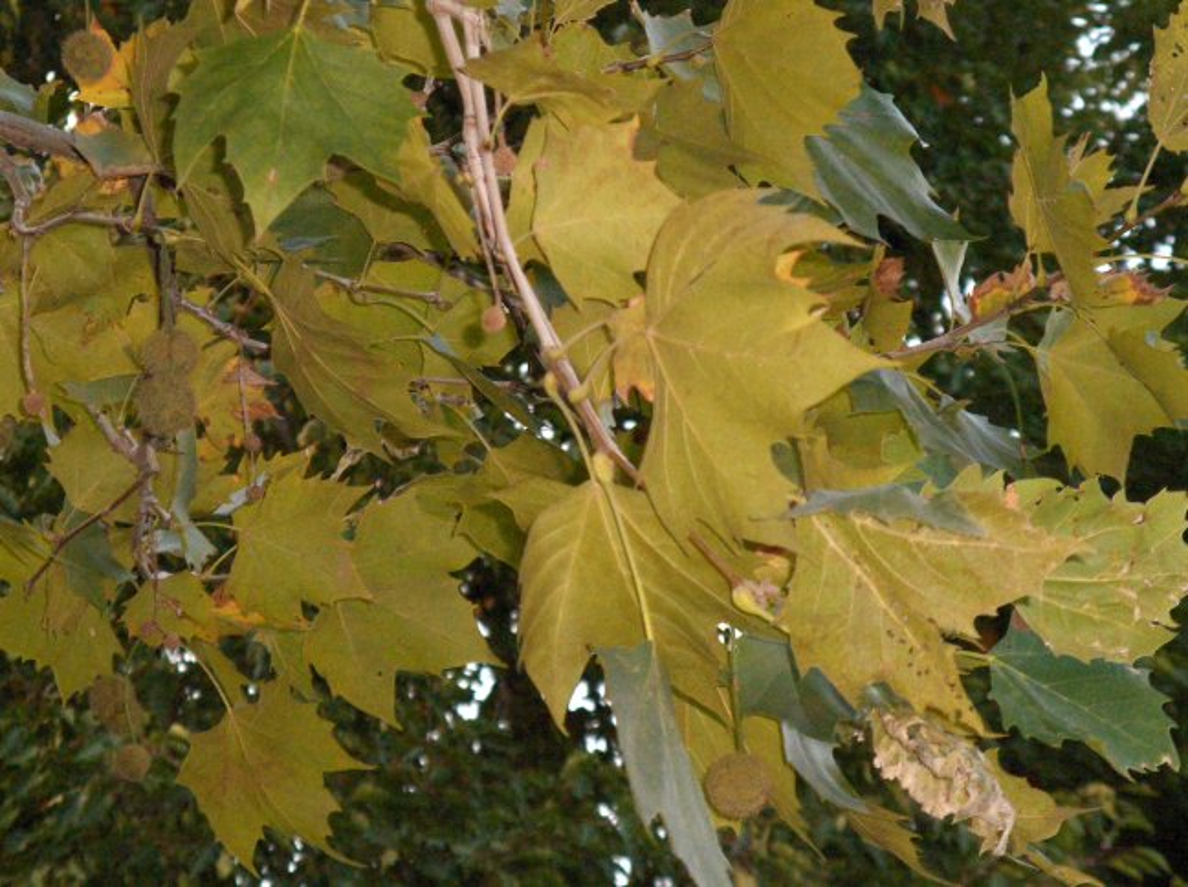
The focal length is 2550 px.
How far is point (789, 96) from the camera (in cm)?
107.0
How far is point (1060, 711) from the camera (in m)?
1.136
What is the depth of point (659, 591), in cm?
98.3
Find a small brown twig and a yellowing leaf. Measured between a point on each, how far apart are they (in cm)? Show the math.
Small brown twig: at (382, 290), depth: about 122.5 cm
Yellowing leaf: at (734, 360), depth: about 89.9 cm
Difference across the image: about 15.8 cm
Depth difference = 122.5 - 89.9 = 32.6 cm
Distance = sqrt(difference across the image^2 + depth difference^2) = sqrt(15.8^2 + 32.6^2) = 36.2 cm
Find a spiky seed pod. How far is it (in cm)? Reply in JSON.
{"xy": [737, 785], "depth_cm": 103.8}
